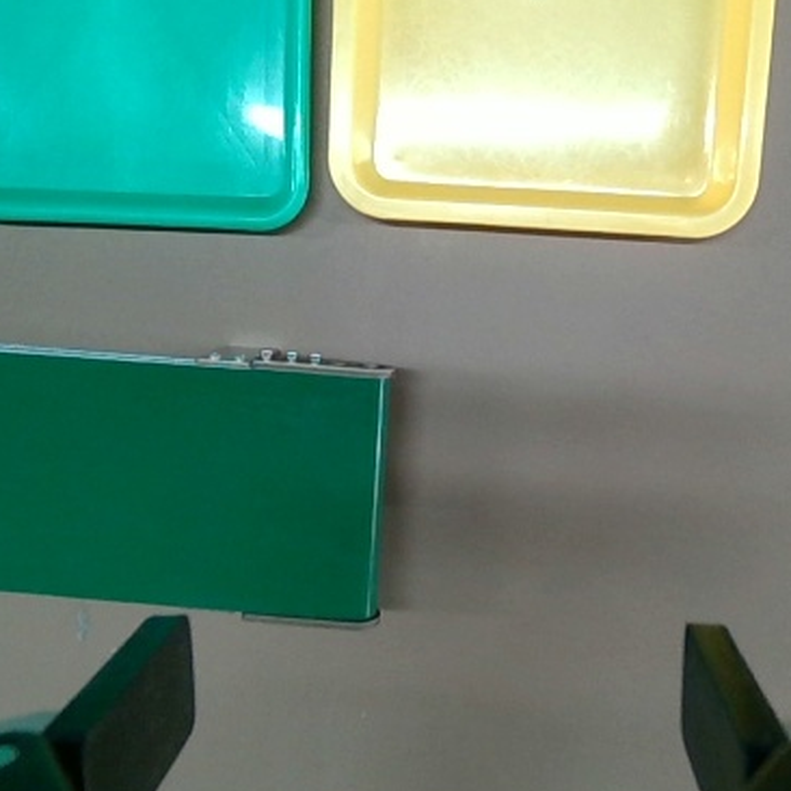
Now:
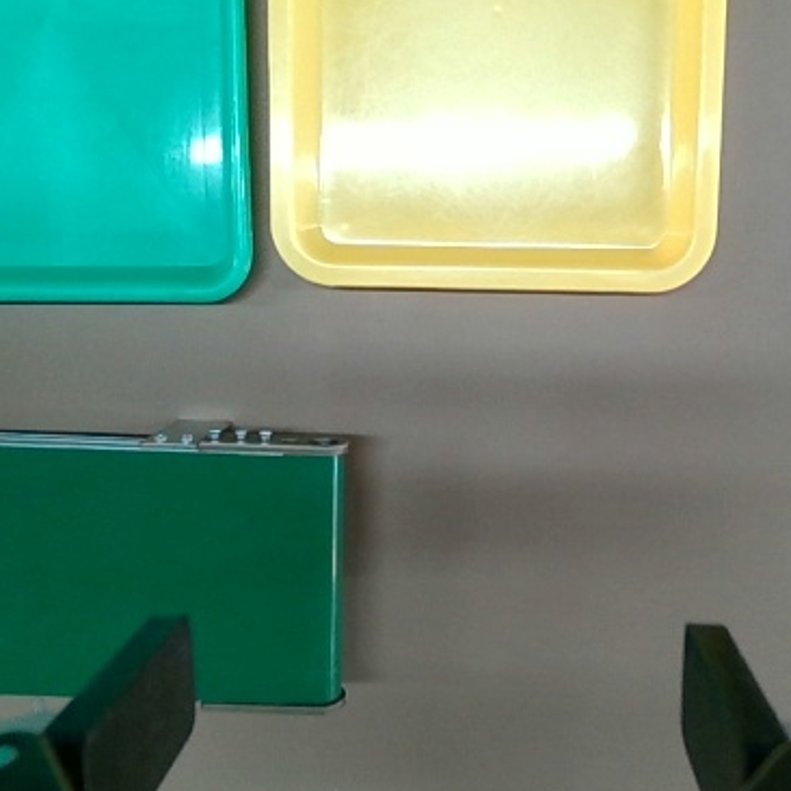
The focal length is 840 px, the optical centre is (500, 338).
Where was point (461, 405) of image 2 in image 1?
[502, 342]
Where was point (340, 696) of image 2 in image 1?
[375, 616]
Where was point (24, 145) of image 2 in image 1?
[94, 74]
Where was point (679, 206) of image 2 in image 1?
[723, 156]
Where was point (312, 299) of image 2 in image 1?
[364, 233]
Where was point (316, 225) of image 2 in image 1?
[371, 161]
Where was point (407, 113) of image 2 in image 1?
[463, 56]
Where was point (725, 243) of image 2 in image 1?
[765, 194]
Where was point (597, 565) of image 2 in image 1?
[627, 504]
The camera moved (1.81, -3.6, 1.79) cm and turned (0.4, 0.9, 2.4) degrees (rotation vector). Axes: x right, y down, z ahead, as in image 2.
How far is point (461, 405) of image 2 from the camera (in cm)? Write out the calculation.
In image 1: (502, 342)
Lens distortion: small
Corrected for the turn = (502, 342) rotated by (-0.4, -0.9, -2.4) degrees = (489, 348)
Parallax in y = 348 - 405 = -57 px
Pixels from centre = 348 - 338 = 10 px
Depth = (focal length × move down - pixels from centre × move ahead) / parallax = (840 × (-3.6) - 10 × 1.79) / (-57) = (-3024 - 17.9) / (-57) = -3041.9 / (-57) = 53.4 cm
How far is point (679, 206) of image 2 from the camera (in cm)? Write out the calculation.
In image 1: (723, 156)
Lens distortion: small
Corrected for the turn = (723, 156) rotated by (-0.4, -0.9, -2.4) degrees = (701, 154)
Parallax in y = 154 - 206 = -52 px
Pixels from centre = 154 - 338 = -184 px
Depth = (focal length × move down - pixels from centre × move ahead) / parallax = (840 × (-3.6) - (-184) × 1.79) / (-52) = (-3024 - (-329.36)) / (-52) = -2694.64 / (-52) = 51.8 cm
